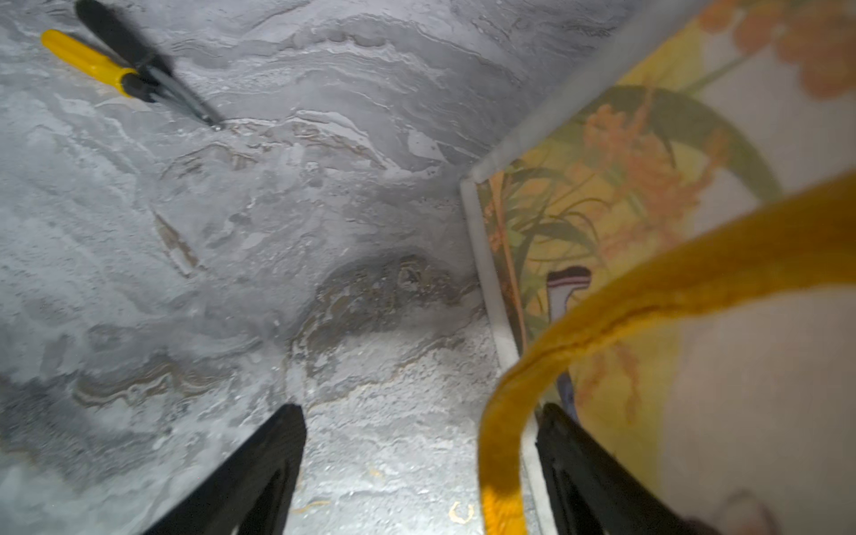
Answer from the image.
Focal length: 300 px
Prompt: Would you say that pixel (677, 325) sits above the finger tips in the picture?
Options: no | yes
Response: yes

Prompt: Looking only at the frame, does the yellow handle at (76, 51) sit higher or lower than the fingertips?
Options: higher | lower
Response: higher

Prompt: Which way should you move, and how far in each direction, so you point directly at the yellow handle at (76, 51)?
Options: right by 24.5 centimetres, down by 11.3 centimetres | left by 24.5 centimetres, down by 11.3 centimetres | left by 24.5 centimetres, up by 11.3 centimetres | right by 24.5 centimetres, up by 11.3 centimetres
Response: left by 24.5 centimetres, up by 11.3 centimetres

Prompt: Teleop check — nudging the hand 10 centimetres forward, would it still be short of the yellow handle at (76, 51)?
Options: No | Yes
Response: Yes

